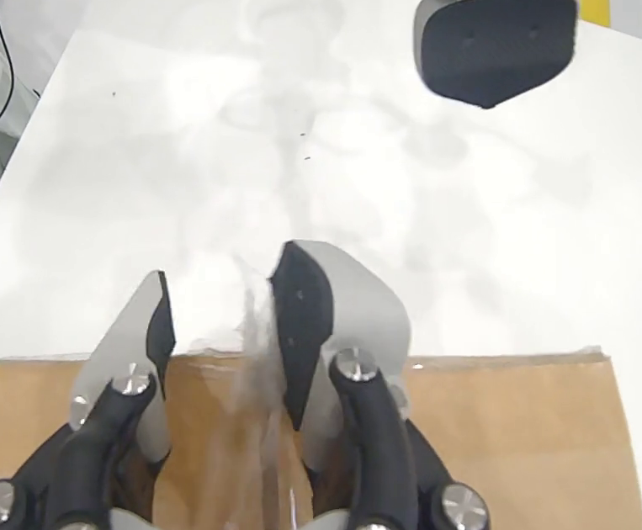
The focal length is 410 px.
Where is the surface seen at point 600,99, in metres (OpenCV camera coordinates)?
(0.245, -0.146, 0.387)

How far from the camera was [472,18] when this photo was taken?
0.516 feet

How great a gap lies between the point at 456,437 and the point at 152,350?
0.326 ft

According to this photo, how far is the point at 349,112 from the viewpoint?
35.7 cm

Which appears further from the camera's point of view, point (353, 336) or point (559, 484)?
point (559, 484)

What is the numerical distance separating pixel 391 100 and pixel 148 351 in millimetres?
335

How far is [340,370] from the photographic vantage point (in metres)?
0.085

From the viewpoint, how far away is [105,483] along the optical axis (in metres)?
0.059

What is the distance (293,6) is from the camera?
15.12 inches

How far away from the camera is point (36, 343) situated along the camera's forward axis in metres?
0.271

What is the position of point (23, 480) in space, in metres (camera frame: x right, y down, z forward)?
(-0.051, 0.038, 0.059)

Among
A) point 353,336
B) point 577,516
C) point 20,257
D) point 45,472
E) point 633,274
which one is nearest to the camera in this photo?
point 45,472

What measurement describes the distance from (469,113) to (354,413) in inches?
13.82

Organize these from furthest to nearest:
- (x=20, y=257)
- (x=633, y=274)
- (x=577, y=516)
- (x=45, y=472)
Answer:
(x=633, y=274)
(x=20, y=257)
(x=577, y=516)
(x=45, y=472)

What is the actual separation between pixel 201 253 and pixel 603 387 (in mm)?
256

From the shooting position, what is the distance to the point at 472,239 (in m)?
0.335

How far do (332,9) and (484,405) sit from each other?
1.257ft

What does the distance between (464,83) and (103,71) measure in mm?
331

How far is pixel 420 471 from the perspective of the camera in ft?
0.241

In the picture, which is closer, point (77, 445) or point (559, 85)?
point (77, 445)

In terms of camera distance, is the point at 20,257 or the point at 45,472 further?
the point at 20,257

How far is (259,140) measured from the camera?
0.341 meters

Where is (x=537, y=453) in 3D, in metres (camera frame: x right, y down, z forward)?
(0.068, 0.060, 0.134)
